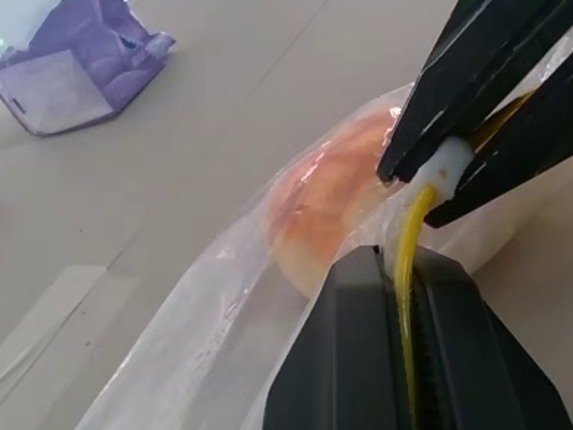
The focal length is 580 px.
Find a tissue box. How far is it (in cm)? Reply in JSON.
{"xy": [91, 57], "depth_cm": 41.2}
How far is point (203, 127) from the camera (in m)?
0.366
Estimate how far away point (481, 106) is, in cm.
8.9
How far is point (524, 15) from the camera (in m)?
0.085
